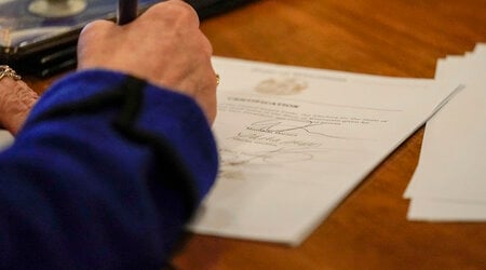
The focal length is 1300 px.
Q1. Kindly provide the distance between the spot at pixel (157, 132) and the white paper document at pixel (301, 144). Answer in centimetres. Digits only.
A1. 13.3

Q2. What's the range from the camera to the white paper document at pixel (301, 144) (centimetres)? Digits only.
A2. 75.4

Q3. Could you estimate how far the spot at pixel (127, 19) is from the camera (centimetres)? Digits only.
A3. 74.8

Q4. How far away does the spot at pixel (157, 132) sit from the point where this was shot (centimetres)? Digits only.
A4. 64.6

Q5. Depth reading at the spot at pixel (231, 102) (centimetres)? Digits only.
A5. 80.9

